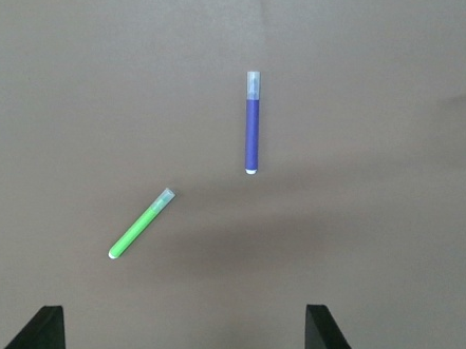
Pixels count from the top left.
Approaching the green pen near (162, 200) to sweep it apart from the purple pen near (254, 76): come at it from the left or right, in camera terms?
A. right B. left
A. right
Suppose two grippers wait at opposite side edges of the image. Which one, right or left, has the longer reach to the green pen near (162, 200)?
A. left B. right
B. right
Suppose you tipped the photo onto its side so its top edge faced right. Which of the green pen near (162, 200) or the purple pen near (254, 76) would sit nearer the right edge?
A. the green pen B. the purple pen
B. the purple pen
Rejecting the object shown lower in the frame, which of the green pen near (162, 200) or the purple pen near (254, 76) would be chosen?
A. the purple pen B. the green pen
A. the purple pen
